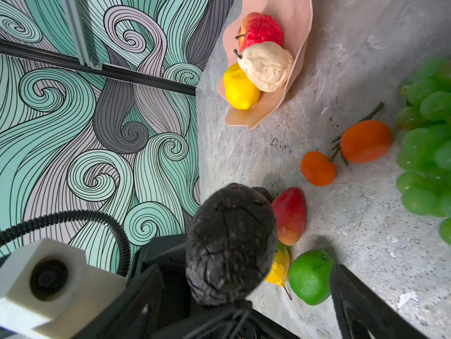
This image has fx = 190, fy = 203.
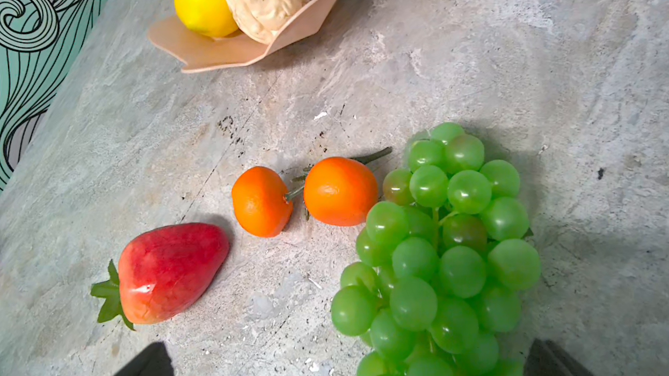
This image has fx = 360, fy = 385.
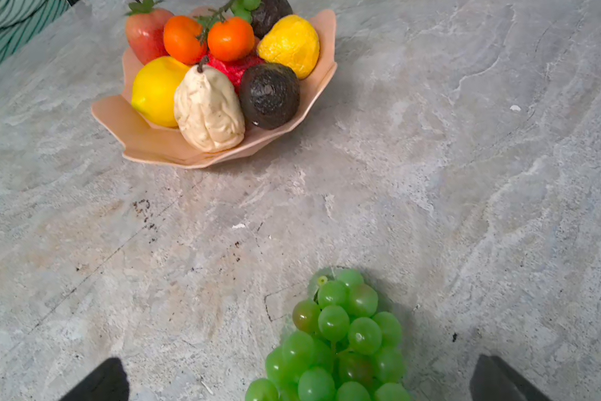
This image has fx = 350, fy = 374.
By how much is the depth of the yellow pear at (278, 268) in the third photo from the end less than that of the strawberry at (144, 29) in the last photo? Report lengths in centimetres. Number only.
9.5

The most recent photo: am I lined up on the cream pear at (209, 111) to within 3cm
No.

